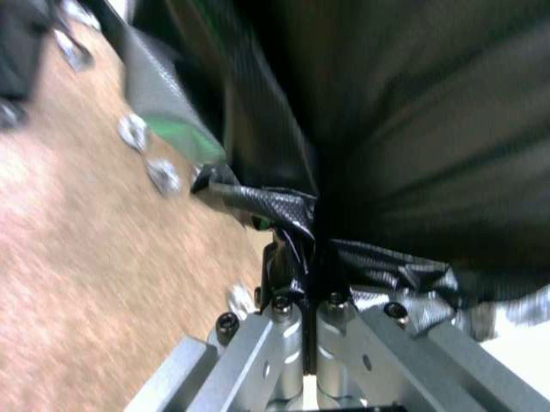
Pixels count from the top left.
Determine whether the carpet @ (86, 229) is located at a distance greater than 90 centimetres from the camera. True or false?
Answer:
False
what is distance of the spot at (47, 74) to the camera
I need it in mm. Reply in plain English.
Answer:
The depth of the spot at (47, 74) is 447 millimetres.
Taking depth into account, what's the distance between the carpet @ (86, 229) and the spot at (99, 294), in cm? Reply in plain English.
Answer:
The vector from the carpet @ (86, 229) to the spot at (99, 294) has a length of 7.8 centimetres.
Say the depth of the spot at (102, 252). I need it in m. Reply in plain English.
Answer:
Relative to the camera, the spot at (102, 252) sits at a depth of 0.366 metres.
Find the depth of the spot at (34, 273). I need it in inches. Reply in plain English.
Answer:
The camera is separated from the spot at (34, 273) by 12.2 inches.
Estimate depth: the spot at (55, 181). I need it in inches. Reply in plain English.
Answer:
Measured from the camera, the spot at (55, 181) is 14.8 inches away.
